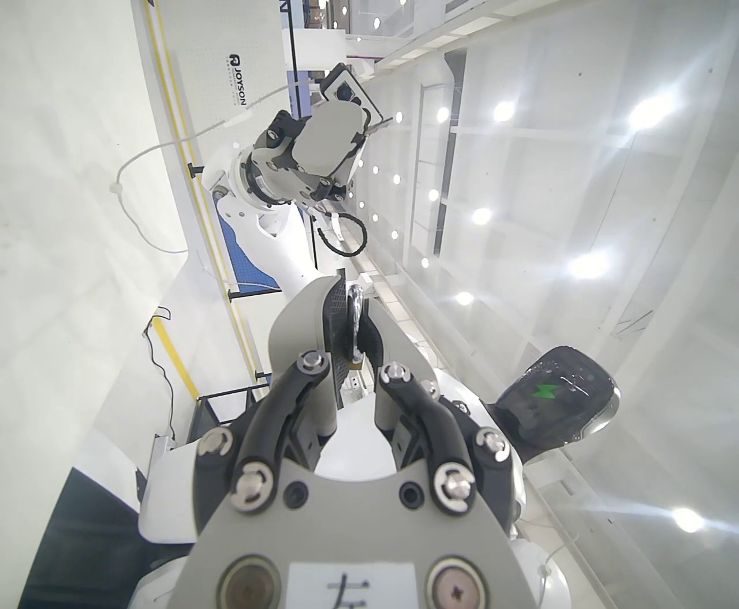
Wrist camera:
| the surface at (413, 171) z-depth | 10.08 m |
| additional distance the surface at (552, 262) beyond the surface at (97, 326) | 6.53 m |
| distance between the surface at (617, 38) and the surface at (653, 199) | 3.08 m |
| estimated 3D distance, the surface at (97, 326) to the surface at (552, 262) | 8.45 m |
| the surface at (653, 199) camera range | 4.73 m |
